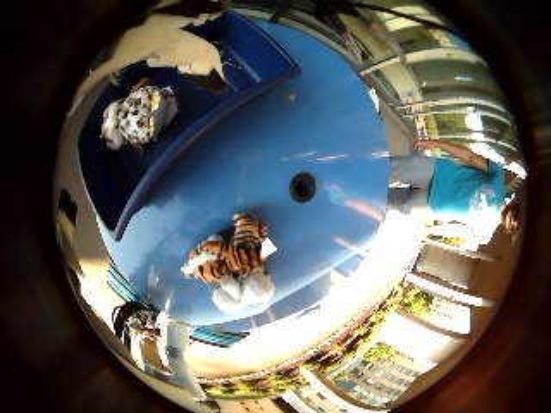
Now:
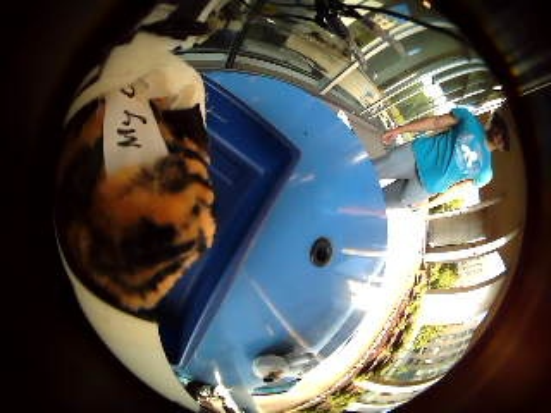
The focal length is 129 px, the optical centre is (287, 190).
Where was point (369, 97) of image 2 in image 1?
[410, 96]
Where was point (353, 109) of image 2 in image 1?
[391, 101]
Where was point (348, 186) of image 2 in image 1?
[352, 144]
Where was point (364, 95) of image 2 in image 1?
[405, 93]
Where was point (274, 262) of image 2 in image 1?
[251, 171]
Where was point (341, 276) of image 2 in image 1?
[318, 226]
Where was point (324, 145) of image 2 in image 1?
[338, 97]
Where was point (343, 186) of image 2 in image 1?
[347, 141]
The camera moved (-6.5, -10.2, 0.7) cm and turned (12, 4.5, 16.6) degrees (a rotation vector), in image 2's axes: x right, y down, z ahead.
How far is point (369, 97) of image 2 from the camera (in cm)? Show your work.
In image 1: (410, 96)
Lens distortion: too large to triangulate
Depth ≈ 254.2 cm
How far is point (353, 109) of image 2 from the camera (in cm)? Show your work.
In image 1: (391, 101)
Lens distortion: too large to triangulate
Depth ≈ 198.8 cm
